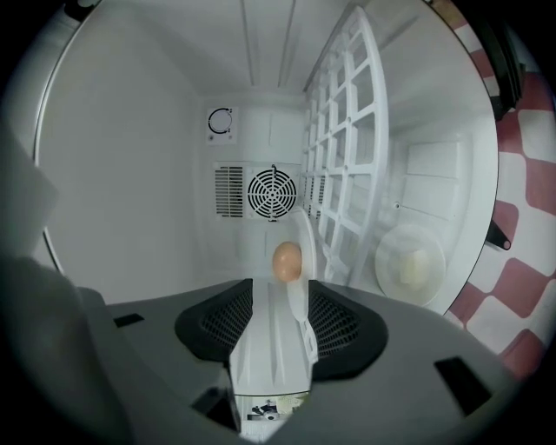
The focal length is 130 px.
Q: What's the camera's distance to the orange-brown round food near x=286, y=260? Round it.
A: 0.15 meters.
Q: Is the camera closer to the spot at pixel x=280, y=122 than to the spot at pixel x=234, y=303?
A: No.
Q: Tell me if the spot at pixel x=355, y=260 is farther away than the spot at pixel x=301, y=149.
A: No.
Q: The spot at pixel x=358, y=214 and the spot at pixel x=281, y=162: which of them is farther from the lens?
A: The spot at pixel x=358, y=214.
Q: Report the depth value at the spot at pixel x=214, y=229. Round it.
A: 0.22 meters.
